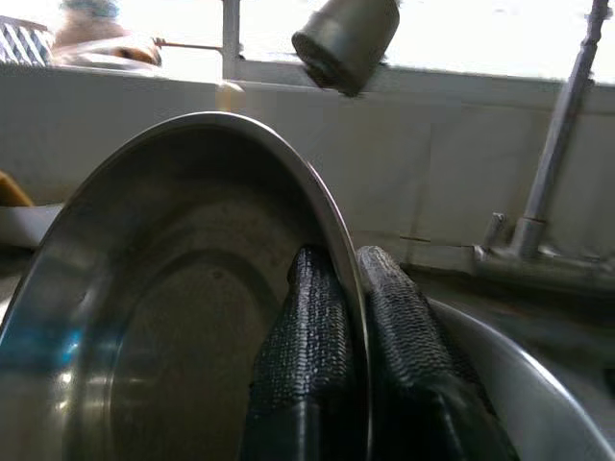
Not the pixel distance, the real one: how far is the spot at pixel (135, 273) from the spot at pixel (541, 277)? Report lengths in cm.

~32 centimetres.

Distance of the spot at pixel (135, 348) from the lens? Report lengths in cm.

~18 centimetres.

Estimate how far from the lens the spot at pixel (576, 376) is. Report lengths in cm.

~31 centimetres.

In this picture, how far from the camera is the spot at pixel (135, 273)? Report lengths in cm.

~19 centimetres.

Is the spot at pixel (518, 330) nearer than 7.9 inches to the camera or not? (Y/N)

N.

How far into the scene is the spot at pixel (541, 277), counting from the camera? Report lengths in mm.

~335 millimetres.

